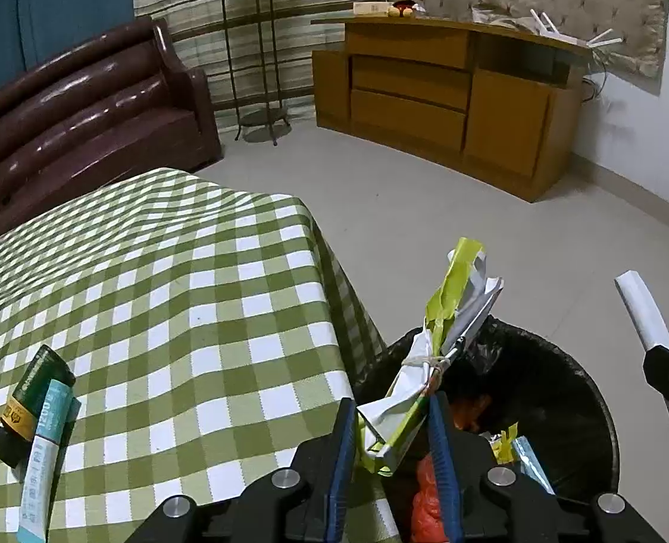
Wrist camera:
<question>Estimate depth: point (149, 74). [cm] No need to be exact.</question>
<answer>I'd say 179 centimetres.</answer>
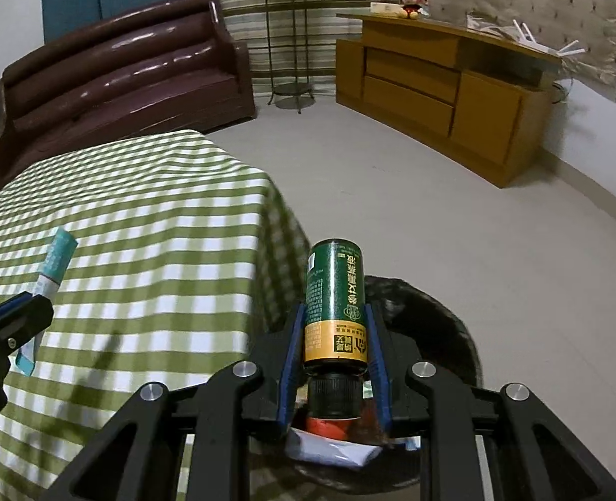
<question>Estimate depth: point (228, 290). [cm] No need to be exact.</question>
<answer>I'd say 20 centimetres.</answer>
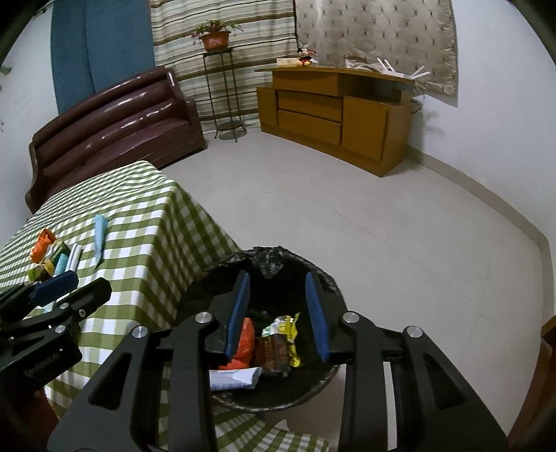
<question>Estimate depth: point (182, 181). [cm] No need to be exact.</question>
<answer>I'd say 148 centimetres.</answer>
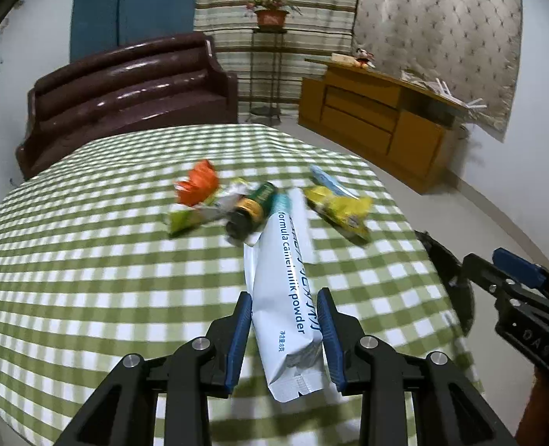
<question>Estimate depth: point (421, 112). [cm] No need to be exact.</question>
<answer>I'd say 131 centimetres.</answer>
